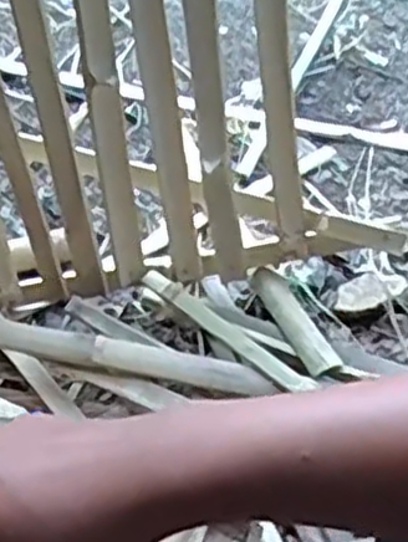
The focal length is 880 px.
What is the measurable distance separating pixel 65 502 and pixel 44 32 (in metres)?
0.529

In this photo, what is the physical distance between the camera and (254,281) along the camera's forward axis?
0.976 metres

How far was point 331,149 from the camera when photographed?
1177 mm

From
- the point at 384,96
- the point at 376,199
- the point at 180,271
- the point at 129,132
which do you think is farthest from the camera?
the point at 384,96

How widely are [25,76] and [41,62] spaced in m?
0.026

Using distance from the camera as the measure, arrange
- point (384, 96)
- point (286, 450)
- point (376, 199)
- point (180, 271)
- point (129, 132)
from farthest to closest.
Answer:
point (384, 96)
point (376, 199)
point (180, 271)
point (129, 132)
point (286, 450)

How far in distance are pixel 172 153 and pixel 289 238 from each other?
168 mm

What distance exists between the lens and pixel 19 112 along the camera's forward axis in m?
0.840

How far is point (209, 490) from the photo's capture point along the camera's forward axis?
1.146ft

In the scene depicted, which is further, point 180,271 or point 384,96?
point 384,96

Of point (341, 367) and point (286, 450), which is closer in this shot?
point (286, 450)

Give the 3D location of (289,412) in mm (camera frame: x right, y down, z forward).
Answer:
(34, 56, 354)

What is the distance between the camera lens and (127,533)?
35.7 centimetres

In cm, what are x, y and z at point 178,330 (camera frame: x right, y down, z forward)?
(-2.8, 6.5, 97.5)

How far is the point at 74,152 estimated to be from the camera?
34.85 inches

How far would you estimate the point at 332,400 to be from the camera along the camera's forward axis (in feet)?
1.159

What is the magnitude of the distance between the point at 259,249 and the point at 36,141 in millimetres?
264

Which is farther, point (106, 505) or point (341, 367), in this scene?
point (341, 367)

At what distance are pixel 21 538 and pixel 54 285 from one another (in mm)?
601

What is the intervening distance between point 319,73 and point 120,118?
0.551m

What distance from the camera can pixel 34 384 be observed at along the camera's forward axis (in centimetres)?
90.3

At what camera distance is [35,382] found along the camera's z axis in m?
0.904

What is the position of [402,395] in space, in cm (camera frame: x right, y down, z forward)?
(7.7, 4.8, 34.9)
